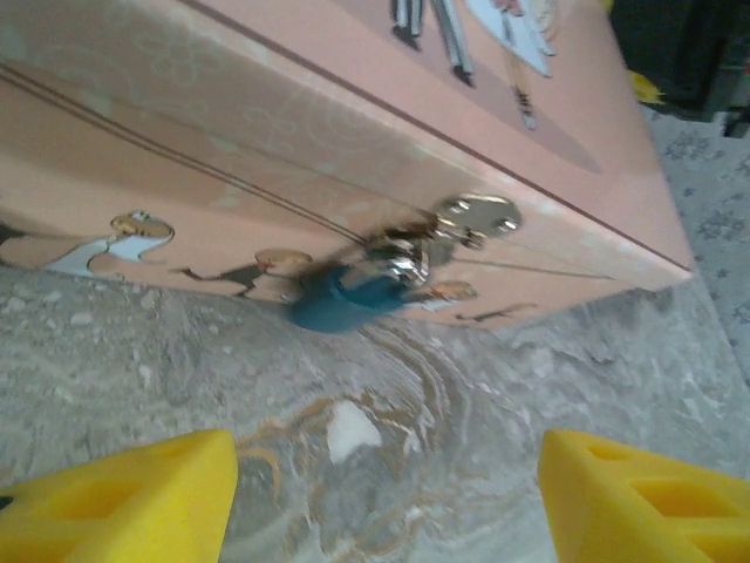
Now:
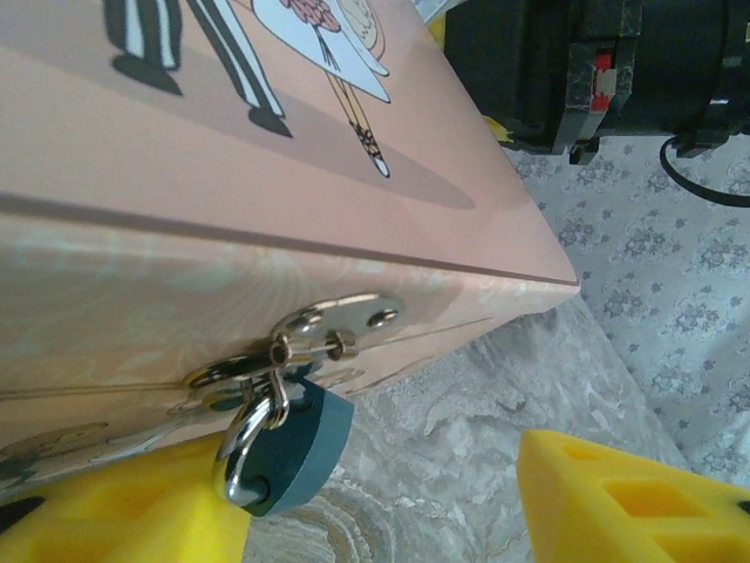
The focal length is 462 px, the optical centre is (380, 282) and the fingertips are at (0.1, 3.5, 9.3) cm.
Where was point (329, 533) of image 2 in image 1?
[423, 380]
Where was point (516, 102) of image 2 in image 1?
[672, 64]
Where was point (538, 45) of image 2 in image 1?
[707, 8]
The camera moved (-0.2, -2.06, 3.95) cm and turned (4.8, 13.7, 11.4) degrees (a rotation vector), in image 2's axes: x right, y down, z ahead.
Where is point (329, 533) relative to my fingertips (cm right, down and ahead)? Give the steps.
Match in image 1: (423, 380)
Lens distortion: small
Without the rotation = (423, 380) rotated by (-4.8, -13.7, -11.4) degrees = (335, 422)
Parallax in y = 422 − 533 = -111 px
Pixels from centre = 422 − 282 = 140 px
Depth = (focal length × move down − pixels from centre × move ahead) ÷ parallax = (462 × (-2.06) − 140 × 3.95) ÷ (-111) = (-951.72 − 553) ÷ (-111) = -1504.72 ÷ (-111) = 13.6 cm
Right of the camera = (x − centre x) × depth ÷ focal length = (329 − 380) × 13.6 ÷ 462 = -1.5 cm
Down from the camera = (y − centre y) × depth ÷ focal length = (533 − 282) × 13.6 ÷ 462 = 7.4 cm
Offset = (right, down, depth) − fingertips = (-1.5, 7.4, 13.6) − (0.1, 3.5, 9.3) = (-1.6, 3.9, 4.3) cm
Between the fingers? no
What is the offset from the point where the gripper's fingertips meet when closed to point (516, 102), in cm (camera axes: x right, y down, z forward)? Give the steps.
Match in image 1: (672, 64)
Lens distortion: small, but the shift is too small to rely on once the turn is undone
Depth ≈ 18.8 cm
Right of the camera = (x − centre x) × depth ÷ focal length = (516 − 380) × 18.8 ÷ 462 = 5.5 cm
Down from the camera = (y − centre y) × depth ÷ focal length = (102 − 282) × 18.8 ÷ 462 = -7.3 cm
Offset = (right, down, depth) − fingertips = (5.5, -7.3, 18.8) − (0.1, 3.5, 9.3) = (5.4, -10.8, 9.5) cm
Between the fingers? no
